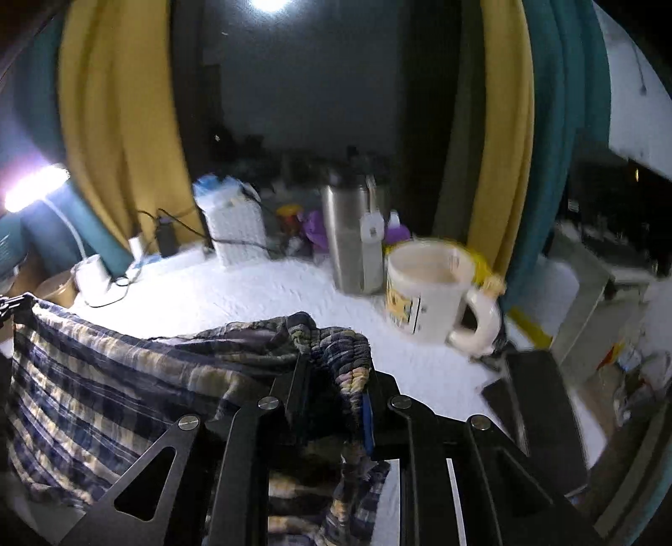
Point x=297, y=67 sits 37.7cm from the camera.
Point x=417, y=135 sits 50.8cm from the camera.
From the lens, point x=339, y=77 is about 40.7cm away.
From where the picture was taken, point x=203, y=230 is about 50.2cm away.
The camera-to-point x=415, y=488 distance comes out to 4.2cm.
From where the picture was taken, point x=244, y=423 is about 6.2cm away.
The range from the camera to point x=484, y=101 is 38.7cm.
